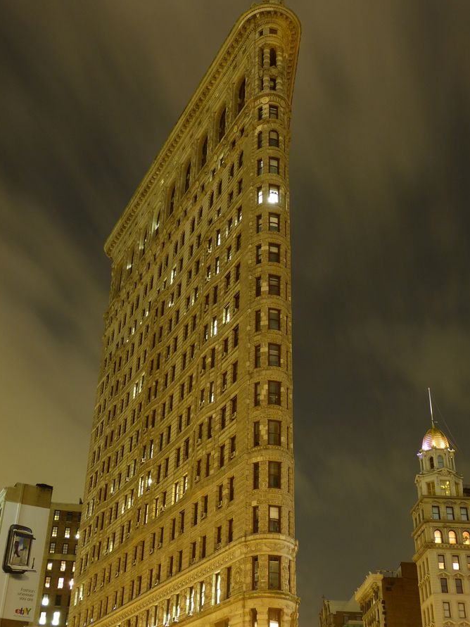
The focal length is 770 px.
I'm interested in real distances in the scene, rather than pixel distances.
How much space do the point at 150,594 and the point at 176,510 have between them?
873cm

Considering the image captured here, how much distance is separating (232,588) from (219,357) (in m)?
23.5

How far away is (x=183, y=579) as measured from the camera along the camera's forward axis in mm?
70863

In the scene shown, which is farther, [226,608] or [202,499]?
[202,499]

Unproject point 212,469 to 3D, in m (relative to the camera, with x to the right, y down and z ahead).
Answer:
(-2.07, 14.53, 71.71)

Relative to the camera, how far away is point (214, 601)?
209 ft

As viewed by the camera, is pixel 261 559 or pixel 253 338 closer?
pixel 261 559

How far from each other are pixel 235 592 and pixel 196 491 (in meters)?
14.2

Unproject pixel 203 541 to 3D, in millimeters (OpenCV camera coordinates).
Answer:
(-2848, 20725, 69839)

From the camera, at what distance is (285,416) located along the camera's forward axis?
224 ft

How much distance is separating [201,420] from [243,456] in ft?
39.2

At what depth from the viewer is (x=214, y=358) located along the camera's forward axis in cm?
7898

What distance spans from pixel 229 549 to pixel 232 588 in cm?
323

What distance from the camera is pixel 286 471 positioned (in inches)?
2582

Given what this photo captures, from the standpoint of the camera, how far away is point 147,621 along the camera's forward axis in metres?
77.0

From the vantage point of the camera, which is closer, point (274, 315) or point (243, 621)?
point (243, 621)

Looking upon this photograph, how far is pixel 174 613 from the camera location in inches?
2806

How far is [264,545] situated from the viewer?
61.1 m

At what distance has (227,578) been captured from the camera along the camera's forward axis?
6319 cm

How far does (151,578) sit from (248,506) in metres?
21.9

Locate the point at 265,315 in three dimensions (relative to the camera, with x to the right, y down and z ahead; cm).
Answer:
(290, 20, 7273)
